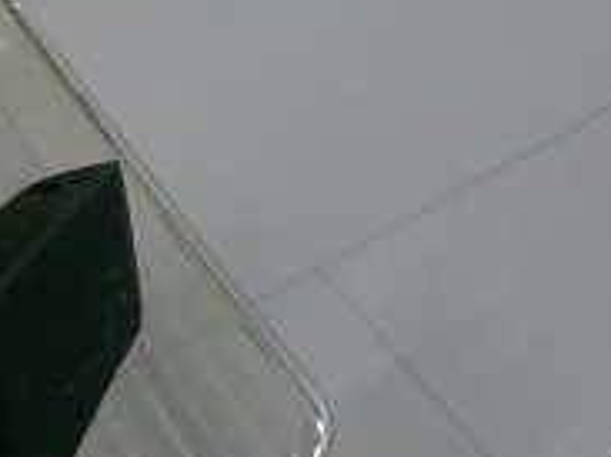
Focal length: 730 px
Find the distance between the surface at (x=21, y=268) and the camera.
Roughly 7.6 cm from the viewpoint.

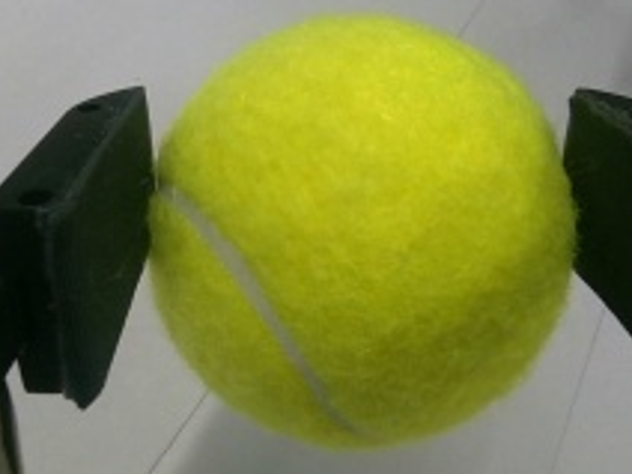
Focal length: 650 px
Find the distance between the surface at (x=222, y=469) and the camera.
Roughly 16.8 cm from the viewpoint.

